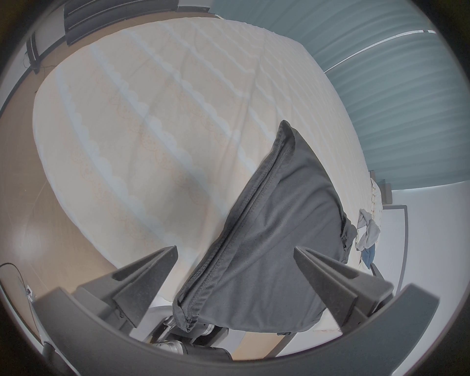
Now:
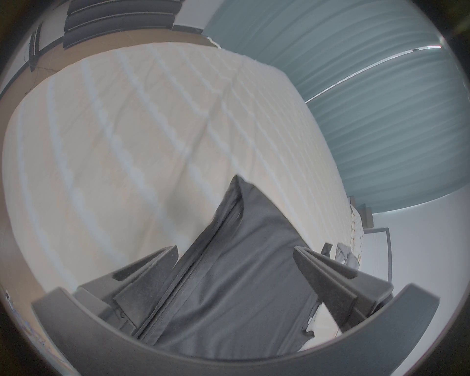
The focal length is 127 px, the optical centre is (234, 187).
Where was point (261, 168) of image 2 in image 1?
[299, 120]
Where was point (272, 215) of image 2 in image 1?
[311, 158]
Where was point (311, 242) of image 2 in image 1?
[340, 197]
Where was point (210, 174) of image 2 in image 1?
[264, 117]
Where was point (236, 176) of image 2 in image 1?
[283, 121]
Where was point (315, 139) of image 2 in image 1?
[337, 107]
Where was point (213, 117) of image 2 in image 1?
[257, 76]
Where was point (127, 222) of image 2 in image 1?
[205, 145]
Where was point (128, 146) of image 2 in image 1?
[198, 89]
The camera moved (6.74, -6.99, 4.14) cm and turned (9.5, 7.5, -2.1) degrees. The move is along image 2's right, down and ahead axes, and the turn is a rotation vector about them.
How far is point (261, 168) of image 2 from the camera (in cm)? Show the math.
Match in image 1: (299, 120)
Lens distortion: too large to triangulate
Depth: about 27.4 cm
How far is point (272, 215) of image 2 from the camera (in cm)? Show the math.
Match in image 1: (311, 158)
Lens distortion: too large to triangulate
Depth: about 25.1 cm
